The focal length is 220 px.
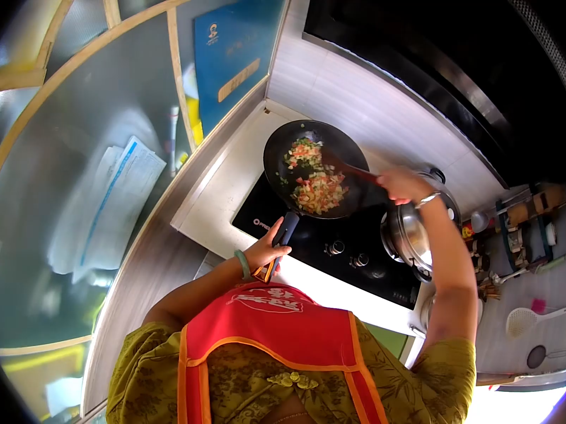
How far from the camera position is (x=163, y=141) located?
38.8 centimetres

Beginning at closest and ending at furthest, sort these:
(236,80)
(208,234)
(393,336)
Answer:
1. (236,80)
2. (208,234)
3. (393,336)

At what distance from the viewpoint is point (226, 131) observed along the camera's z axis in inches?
25.43

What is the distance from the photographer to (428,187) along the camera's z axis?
1.052 feet

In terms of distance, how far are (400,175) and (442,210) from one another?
0.114 meters

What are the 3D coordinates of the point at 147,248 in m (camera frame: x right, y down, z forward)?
(-0.361, 0.102, 0.492)

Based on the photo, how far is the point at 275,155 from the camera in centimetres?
62.7

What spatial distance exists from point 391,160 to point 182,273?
1.060 m

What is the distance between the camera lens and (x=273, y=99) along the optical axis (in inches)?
31.91

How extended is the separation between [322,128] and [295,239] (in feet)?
1.609

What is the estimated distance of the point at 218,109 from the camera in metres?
0.656

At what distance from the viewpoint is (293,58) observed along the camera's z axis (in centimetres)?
60.1

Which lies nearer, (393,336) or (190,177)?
(190,177)

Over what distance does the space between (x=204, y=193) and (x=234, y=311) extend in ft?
1.697

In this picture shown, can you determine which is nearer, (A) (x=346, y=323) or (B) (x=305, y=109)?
(A) (x=346, y=323)

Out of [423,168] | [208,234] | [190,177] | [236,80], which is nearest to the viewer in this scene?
[236,80]

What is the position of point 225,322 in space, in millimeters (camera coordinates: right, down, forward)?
(-64, 123, 213)

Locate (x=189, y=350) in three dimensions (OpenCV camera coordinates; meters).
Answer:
(-0.097, 0.143, 0.175)

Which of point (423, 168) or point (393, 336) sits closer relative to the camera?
point (423, 168)

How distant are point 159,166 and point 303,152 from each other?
18.03 inches

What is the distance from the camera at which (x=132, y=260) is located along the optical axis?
1.422 ft

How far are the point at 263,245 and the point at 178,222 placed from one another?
0.322 m

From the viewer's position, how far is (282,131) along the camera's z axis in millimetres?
627
